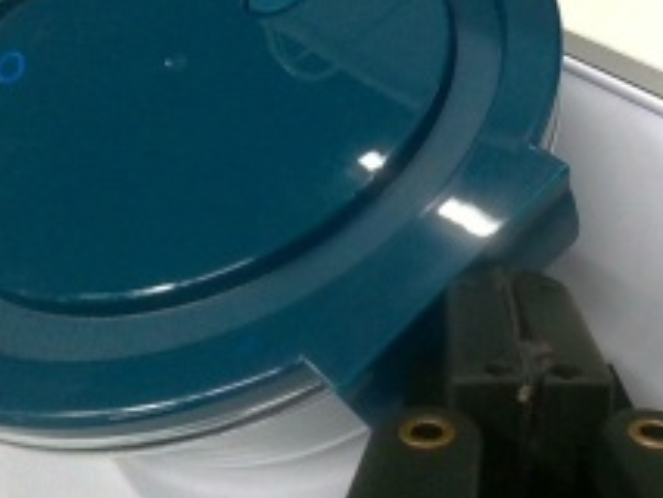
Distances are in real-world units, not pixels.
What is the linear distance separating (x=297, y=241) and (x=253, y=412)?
0.025 metres

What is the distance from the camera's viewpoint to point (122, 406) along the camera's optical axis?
9.1 centimetres

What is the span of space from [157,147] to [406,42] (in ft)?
0.161

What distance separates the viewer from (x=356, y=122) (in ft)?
0.377

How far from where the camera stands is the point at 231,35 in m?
0.145

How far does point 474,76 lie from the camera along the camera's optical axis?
11.9 cm

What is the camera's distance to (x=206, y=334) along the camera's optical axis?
0.096m

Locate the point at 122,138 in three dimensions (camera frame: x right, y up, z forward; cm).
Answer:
(-3.6, 1.9, 12.9)

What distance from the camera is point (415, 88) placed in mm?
117

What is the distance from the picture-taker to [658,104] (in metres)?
0.186

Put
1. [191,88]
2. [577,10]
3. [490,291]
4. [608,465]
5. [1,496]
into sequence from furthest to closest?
[577,10]
[1,496]
[191,88]
[490,291]
[608,465]

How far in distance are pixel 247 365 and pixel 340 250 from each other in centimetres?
2.1

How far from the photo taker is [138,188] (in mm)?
117

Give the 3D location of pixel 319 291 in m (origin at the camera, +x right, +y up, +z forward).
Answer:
(-0.001, -0.006, 0.096)

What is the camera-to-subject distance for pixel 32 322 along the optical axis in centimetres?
10.4

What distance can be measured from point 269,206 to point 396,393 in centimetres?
3.4

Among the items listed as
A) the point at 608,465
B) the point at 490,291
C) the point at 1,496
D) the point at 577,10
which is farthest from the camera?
the point at 577,10

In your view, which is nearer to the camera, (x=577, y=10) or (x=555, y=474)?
(x=555, y=474)

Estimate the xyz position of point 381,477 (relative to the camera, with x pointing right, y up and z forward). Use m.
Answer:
(0.005, -0.022, 0.065)

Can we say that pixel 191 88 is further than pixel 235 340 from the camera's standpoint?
Yes

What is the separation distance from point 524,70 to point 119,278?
0.238ft

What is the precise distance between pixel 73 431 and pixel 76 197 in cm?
4.3

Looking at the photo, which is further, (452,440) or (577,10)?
(577,10)
